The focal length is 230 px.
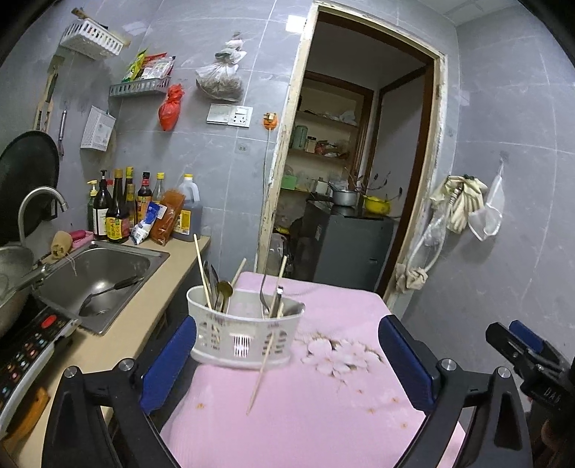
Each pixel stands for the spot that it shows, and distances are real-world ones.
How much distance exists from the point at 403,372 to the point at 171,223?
0.836m

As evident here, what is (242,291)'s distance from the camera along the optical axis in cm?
37.4

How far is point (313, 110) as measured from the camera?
79.85 inches

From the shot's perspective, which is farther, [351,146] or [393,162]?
[351,146]

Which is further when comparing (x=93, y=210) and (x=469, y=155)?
(x=469, y=155)

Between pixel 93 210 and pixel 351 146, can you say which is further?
pixel 351 146

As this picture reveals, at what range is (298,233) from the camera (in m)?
1.878

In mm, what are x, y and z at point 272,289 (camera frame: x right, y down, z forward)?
(-41, 154, 617)

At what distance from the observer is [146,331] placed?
1.157ft

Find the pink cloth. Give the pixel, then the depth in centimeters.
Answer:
(328, 402), 29.7 centimeters

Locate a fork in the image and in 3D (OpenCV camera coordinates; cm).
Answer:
(263, 298), at (-4.1, 10.8, 37.5)

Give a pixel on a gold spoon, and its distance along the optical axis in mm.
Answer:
(225, 288), 347 mm

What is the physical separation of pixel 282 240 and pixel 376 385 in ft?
5.445

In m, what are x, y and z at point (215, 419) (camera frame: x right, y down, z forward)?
(-0.104, 0.260, 0.234)

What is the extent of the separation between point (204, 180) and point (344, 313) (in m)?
0.702

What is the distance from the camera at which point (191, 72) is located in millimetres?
708

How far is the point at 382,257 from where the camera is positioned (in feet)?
4.822

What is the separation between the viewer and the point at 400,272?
0.990m

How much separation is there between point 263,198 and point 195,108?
474mm

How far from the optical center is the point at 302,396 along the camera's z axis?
0.306 m
